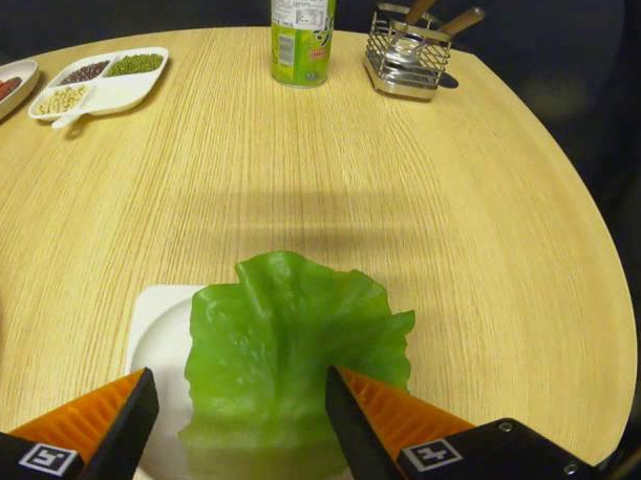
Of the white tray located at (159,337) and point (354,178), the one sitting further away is point (354,178).
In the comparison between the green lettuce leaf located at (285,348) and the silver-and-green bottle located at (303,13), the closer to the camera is the green lettuce leaf.
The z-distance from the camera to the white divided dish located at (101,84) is 29.2cm.
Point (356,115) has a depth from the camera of 31.4cm.
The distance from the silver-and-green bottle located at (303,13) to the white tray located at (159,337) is 32.4cm.
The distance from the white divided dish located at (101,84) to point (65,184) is 16.6cm.
